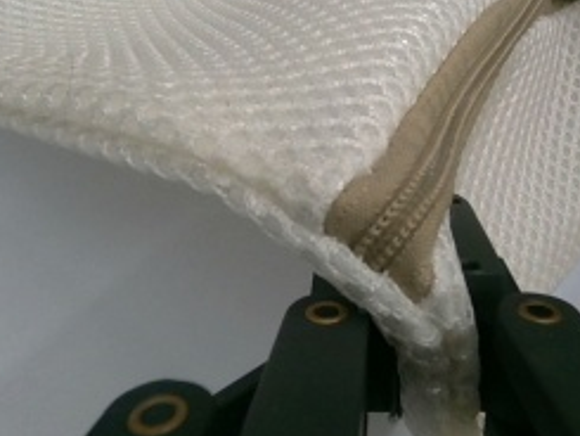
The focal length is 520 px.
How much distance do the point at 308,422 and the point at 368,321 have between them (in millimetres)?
20

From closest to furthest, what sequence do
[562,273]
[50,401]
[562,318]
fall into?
[562,318], [50,401], [562,273]

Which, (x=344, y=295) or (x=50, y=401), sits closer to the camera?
(x=344, y=295)

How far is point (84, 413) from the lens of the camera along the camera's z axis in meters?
0.11

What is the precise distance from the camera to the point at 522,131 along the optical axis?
0.469ft

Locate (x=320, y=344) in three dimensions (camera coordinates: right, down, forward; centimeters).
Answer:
(0.4, 1.6, 6.5)

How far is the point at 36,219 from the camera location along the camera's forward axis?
12.4 centimetres

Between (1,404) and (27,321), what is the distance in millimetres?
16

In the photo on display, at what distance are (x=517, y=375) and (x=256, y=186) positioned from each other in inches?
1.68

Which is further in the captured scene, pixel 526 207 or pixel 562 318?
pixel 526 207

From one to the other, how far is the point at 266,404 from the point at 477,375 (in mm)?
34

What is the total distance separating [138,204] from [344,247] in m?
0.07

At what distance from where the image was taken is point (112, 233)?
125 mm

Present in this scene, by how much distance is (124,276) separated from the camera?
0.12 metres

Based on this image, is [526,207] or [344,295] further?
[526,207]

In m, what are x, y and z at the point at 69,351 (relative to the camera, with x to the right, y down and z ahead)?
(-0.045, 0.027, 0.112)

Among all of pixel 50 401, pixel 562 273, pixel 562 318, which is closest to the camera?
pixel 562 318

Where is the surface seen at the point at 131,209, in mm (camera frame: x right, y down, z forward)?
(-37, -2, 128)

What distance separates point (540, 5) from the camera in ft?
0.45

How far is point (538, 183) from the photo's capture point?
13.6 cm

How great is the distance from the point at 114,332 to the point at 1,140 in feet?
0.18

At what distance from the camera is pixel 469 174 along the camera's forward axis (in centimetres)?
12.7

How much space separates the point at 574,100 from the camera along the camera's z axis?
0.15 m
